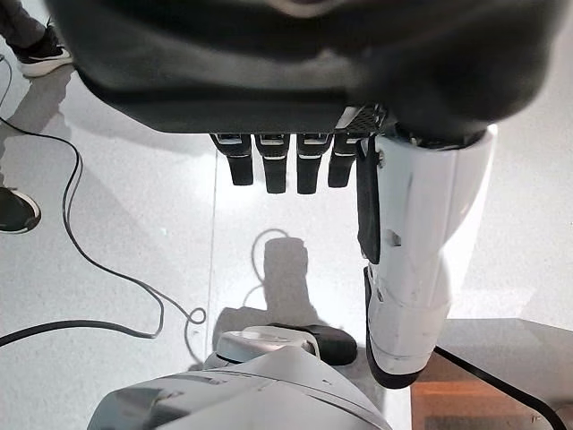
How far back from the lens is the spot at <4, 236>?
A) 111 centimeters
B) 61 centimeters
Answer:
B
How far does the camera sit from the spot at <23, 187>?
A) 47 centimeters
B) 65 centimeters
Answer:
B
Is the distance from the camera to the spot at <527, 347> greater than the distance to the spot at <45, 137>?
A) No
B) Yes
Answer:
A
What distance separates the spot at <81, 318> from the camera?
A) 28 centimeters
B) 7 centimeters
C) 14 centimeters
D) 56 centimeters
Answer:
D
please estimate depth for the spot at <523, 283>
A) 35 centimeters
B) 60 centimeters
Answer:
B
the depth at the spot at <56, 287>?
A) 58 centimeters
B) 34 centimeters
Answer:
A
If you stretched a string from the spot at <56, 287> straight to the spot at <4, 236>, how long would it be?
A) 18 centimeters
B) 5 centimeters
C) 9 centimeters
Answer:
A
